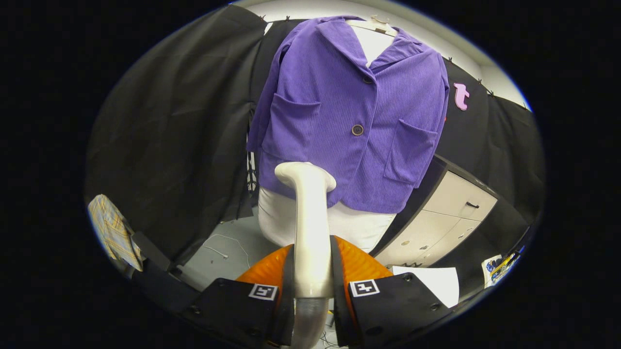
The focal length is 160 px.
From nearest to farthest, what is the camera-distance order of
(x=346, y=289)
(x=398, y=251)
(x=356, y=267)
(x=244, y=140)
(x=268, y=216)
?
(x=346, y=289), (x=356, y=267), (x=268, y=216), (x=398, y=251), (x=244, y=140)

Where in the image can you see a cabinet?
(451, 213)

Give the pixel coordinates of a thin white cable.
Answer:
[224, 255]

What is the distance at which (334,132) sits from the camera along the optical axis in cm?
30.0

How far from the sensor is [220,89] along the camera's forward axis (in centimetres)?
62.8

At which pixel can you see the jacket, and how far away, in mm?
(354,116), 279 mm

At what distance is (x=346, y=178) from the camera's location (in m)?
0.321

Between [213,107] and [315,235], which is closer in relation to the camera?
[315,235]

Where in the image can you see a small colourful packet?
(499, 266)

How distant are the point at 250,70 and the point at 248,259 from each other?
1548 mm

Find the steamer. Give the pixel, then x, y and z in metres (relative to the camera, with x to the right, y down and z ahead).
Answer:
(310,228), at (-0.003, 0.044, 0.125)

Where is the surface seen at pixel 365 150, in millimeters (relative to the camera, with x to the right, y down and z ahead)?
(99, -70, 295)

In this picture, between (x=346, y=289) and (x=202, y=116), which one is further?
(x=202, y=116)

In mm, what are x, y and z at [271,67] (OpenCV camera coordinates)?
(-99, -300, 263)

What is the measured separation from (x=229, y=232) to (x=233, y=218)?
0.160 m

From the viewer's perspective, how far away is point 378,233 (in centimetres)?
42.2

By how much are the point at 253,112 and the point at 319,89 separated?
88.3 cm

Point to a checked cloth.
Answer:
(112, 230)

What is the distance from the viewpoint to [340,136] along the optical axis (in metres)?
0.299

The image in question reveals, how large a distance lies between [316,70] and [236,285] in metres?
0.383

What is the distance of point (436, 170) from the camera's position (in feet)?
1.117

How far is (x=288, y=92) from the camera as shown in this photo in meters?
0.270

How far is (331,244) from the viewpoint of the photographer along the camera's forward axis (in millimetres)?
120
